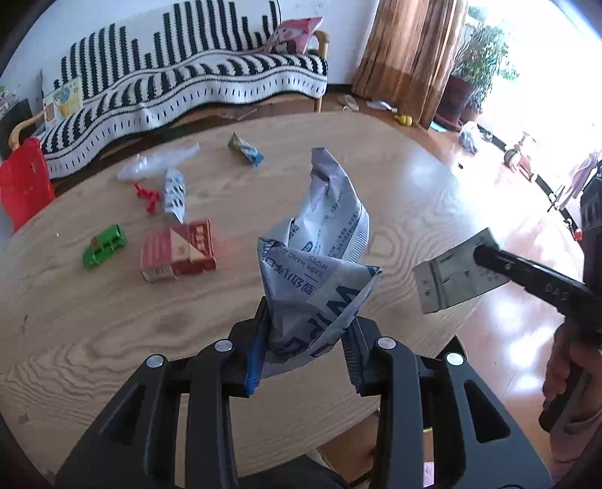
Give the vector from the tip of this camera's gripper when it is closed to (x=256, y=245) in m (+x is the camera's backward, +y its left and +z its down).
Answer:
(-0.125, 0.051, -0.034)

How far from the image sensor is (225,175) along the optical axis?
323mm

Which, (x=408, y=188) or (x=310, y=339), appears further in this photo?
(x=408, y=188)

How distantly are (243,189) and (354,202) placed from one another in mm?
236

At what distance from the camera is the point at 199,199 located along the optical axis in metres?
0.29

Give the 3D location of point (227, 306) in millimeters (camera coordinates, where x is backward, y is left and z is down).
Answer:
(-210, 73, 60)

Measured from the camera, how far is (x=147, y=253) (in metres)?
0.21

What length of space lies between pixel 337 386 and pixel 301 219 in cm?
16.3

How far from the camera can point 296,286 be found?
8.1 cm

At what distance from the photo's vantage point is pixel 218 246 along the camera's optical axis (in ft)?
0.82

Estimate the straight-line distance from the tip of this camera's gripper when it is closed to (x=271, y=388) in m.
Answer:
0.10

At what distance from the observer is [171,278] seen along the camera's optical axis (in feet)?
0.72

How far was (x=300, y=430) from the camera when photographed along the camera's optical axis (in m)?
0.15

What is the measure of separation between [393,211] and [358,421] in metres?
0.27

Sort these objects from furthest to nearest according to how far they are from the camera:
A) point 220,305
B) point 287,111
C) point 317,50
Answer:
1. point 287,111
2. point 317,50
3. point 220,305

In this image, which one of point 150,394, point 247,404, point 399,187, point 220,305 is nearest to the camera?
point 150,394

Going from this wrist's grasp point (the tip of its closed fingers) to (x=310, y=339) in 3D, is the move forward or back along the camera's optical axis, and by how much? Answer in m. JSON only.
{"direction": "back", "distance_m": 0.049}

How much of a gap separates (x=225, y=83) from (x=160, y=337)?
932 mm

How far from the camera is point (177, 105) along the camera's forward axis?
688 mm

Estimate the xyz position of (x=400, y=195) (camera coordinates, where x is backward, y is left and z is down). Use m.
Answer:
(-0.336, -0.154, -0.077)

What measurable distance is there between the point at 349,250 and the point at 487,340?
97.3 centimetres

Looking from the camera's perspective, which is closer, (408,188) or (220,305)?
(220,305)

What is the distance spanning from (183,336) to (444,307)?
25.5 cm

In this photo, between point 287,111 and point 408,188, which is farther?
point 287,111

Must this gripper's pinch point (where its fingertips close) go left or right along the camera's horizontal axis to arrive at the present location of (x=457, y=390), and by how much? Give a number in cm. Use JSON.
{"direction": "right", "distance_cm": 4.5}

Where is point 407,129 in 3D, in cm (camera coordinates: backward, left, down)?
(-155.2, -84.8, -92.7)

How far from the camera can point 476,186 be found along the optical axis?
4.040 feet
